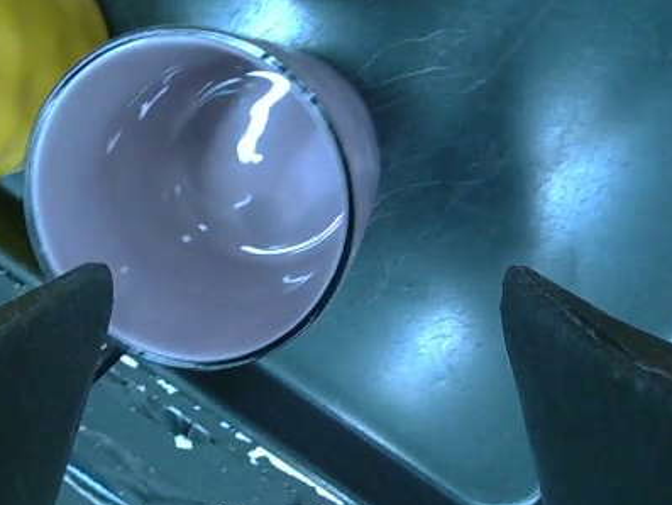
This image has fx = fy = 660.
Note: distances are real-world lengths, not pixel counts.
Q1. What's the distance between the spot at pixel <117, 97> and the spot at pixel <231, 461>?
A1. Roughly 172 mm.

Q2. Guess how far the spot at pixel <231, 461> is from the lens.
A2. Roughly 290 mm.

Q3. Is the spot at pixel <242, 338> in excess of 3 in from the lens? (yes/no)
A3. Yes.

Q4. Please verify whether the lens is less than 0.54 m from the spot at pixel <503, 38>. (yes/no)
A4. Yes.

